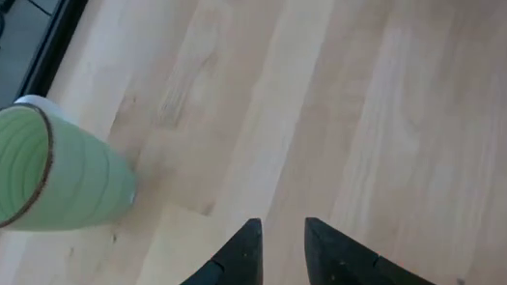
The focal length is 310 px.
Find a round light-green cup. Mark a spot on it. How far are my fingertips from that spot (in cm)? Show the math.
Where the fingertips would meet: at (280, 228), depth ≈ 11.0 cm
Round light-green cup: at (46, 180), depth ≈ 19.3 cm
Ahead = object depth - fingertip depth = 19.3 - 11.0 = 8.3 cm
Right of the fingertips ≈ -13.8 cm
Down from the fingertips ≈ -1.5 cm
Distance = √(ahead² + right² + down²) = √(8.3² + (-13.8)² + (-1.5)²) = 16.2 cm
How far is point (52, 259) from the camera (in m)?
0.306
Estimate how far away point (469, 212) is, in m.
0.206
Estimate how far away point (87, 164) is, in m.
0.223
